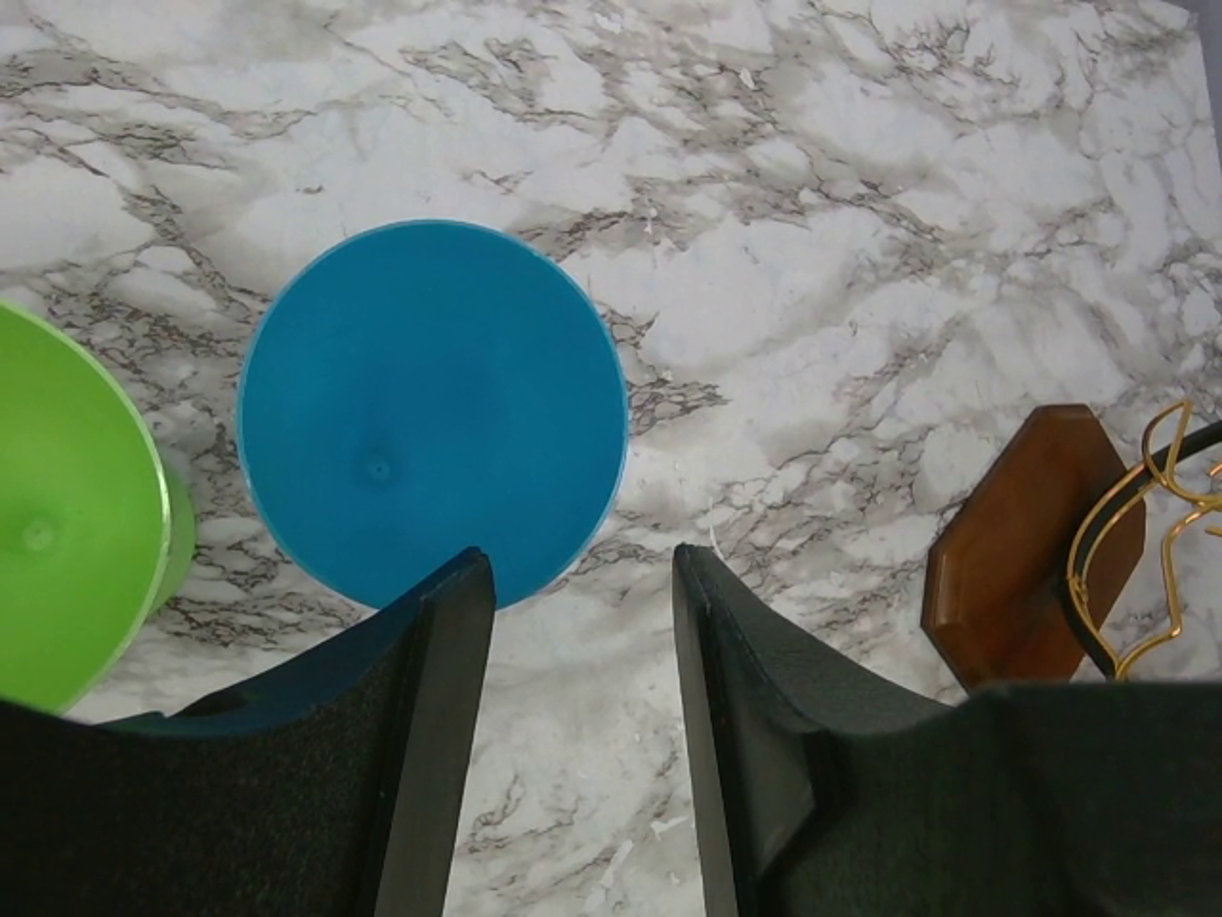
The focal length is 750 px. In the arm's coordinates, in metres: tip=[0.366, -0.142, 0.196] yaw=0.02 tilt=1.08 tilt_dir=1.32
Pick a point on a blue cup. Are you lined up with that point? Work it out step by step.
Blue cup: at (434, 402)
Going straight down, the gripper lands at: (543, 563)
Offset right in the image ≈ -0.016 m
Offset up in the image ≈ 0.044 m
Image right, in the arm's axes = (cos(yaw), sin(yaw)) = (cos(0.02), sin(0.02)) = (1.000, 0.020)
Image up, in the arm's axes = (-sin(yaw), cos(yaw)) = (-0.020, 1.000)
Move = offset right × image right + offset up × image up = -0.016 × (1.000, 0.020) + 0.044 × (-0.020, 1.000) = (-0.017, 0.044) m
Target = tip + move = (0.366, -0.142) + (-0.017, 0.044) = (0.349, -0.098) m
Length of the move = √((-0.017)² + 0.044²) = 0.047 m
Lined up (within 0.02 m)? 0.047 ≥ 0.02, so no
